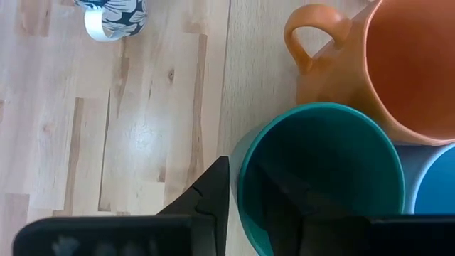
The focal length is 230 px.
Q: Question for the scene: gripper goes 9 centimeters ahead in its facing direction — is the patterned mug at (116, 17) still beyond it? True or false?
A: true
Q: How far forward is the orange mug at (359, 63), measured from the fingertips along where the gripper points in centimetres?
A: approximately 2.4 centimeters
Q: Measure the sideways offset of the orange mug at (359, 63) from the jaws. Answer in centimetres.
A: 5.6 centimeters to the right
Q: How far forward must the end effector still travel before its fingertips come level with the light blue mug at (427, 160) in centimetres?
A: approximately 1.3 centimeters
